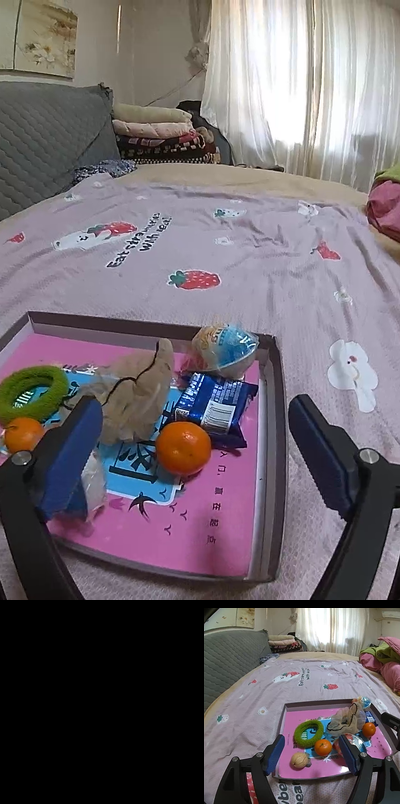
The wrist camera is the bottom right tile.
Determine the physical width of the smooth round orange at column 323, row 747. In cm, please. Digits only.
3.7
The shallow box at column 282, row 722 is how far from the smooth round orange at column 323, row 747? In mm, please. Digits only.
136
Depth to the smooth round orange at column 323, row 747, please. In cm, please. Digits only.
18.0
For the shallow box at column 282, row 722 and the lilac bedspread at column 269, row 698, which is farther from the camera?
lilac bedspread
